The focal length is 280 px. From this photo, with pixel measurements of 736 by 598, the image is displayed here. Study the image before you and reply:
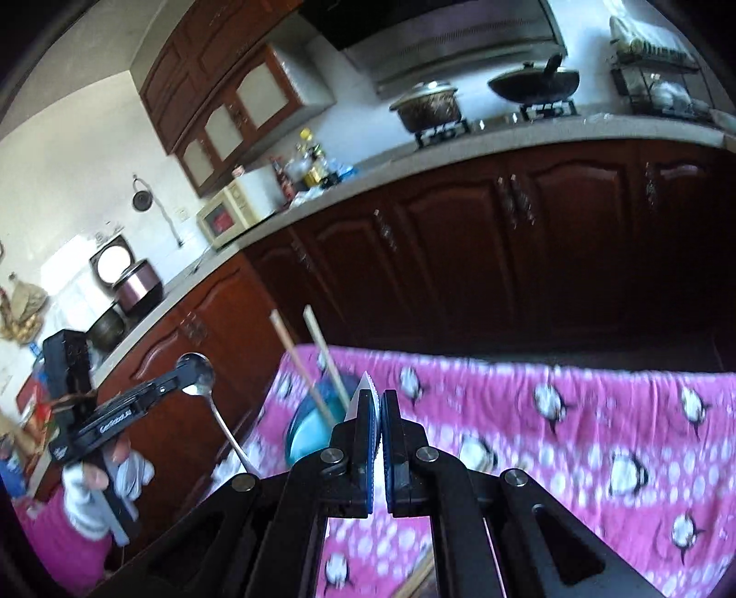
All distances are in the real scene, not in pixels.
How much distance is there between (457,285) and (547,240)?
1.126 feet

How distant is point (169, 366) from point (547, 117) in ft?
5.32

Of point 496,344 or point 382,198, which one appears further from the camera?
point 496,344

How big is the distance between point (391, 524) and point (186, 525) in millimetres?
303

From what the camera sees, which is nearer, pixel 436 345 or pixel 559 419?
pixel 559 419

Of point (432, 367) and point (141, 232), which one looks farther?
point (141, 232)

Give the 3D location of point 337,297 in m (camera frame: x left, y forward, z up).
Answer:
(0.145, 1.202, 0.123)

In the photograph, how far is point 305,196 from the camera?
3.434 ft

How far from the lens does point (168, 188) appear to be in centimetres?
129.5

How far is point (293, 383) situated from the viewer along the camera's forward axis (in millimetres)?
531

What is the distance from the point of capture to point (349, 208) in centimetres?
87.9

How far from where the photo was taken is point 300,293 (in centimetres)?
128.3

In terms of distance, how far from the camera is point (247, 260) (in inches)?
50.31

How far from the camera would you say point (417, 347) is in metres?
1.21

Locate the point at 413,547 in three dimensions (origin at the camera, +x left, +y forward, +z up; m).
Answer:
(-0.047, 0.242, -0.244)

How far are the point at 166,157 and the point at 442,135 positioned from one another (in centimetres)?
170.3

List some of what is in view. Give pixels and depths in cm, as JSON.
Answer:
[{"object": "desk", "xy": [575, 414], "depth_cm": 24.2}, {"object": "metal spoon", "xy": [202, 382], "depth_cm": 23.1}, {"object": "cup", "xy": [306, 434], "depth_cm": 31.4}]

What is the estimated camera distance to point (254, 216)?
131.0cm
